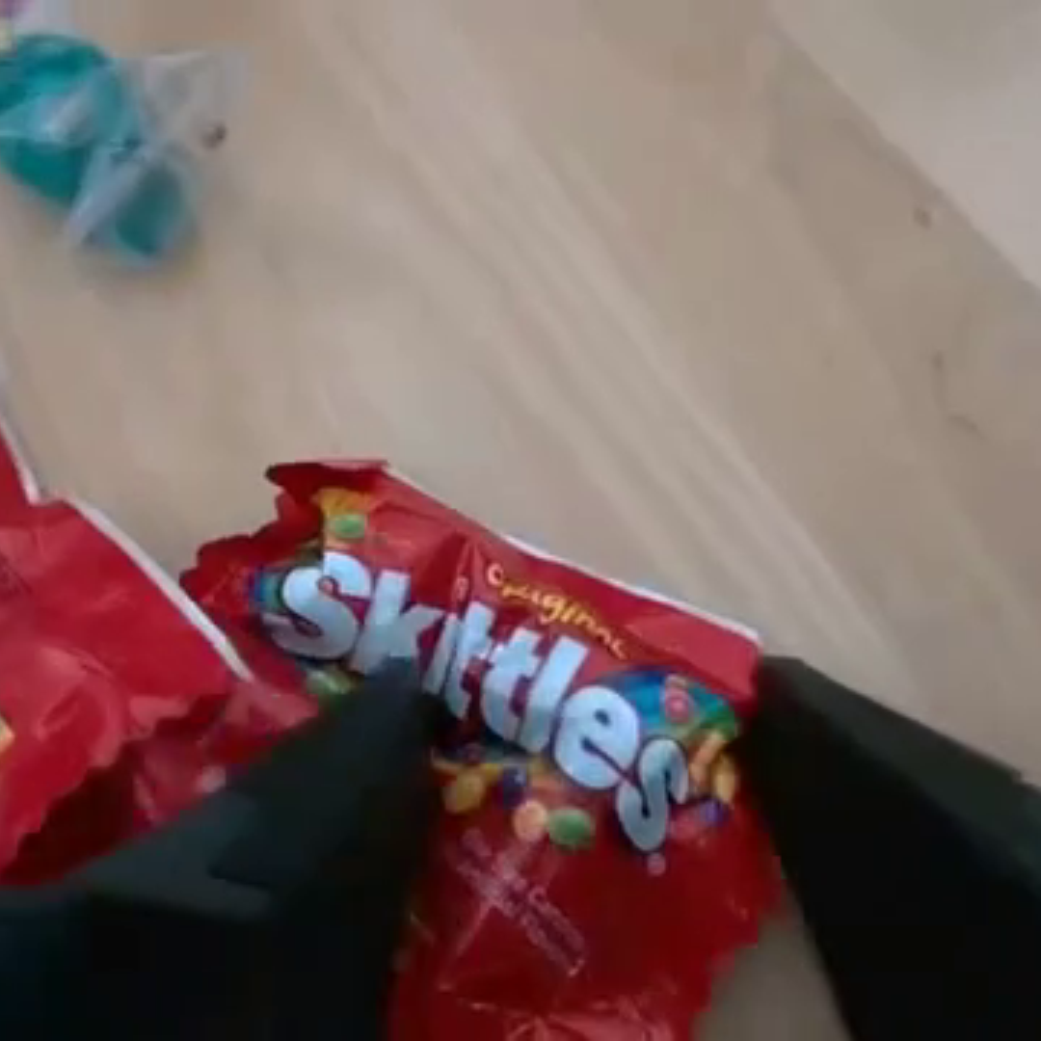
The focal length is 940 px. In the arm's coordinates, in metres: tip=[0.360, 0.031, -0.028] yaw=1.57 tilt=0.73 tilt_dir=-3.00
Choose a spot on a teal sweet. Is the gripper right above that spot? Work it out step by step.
Teal sweet: pixel (96, 122)
Going straight down, the gripper lands at: (597, 687)
Gap right in the picture ≈ -0.059 m
Gap up in the picture ≈ 0.065 m
Picture right, in the arm's axes = (cos(yaw), sin(yaw)) = (cos(1.57), sin(1.57)) = (0.001, 1.000)
Picture up, in the arm's axes = (-sin(yaw), cos(yaw)) = (-1.000, 0.001)
Move = gap right · picture right + gap up · picture up = -0.059 · (0.001, 1.000) + 0.065 · (-1.000, 0.001) = (-0.065, -0.059) m
Goal = tip + move = (0.360, 0.031) + (-0.065, -0.059) = (0.295, -0.028) m
Length of the move = √((-0.065)² + (-0.059)²) = 0.088 m
Lined up (within 0.02 m)? 0.088 ≥ 0.02, so no
